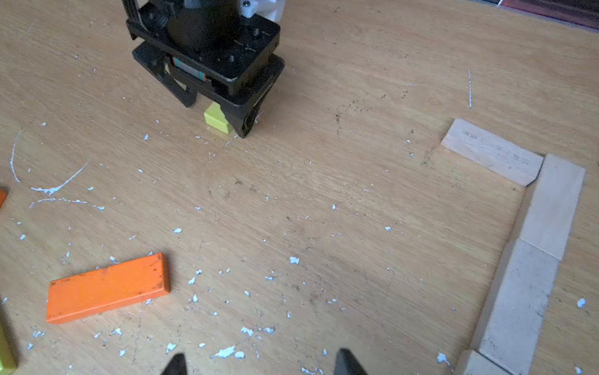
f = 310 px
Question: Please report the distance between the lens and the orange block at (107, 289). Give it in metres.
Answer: 0.215 metres.

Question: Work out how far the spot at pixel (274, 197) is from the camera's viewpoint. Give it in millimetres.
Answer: Maybe 276 millimetres.

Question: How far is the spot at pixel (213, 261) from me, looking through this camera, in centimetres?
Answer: Estimated at 24.4 centimetres.

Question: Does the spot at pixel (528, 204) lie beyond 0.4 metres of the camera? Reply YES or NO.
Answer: NO

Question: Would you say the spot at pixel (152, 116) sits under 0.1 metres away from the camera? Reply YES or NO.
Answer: NO

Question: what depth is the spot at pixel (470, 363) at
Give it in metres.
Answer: I'd say 0.217 metres.

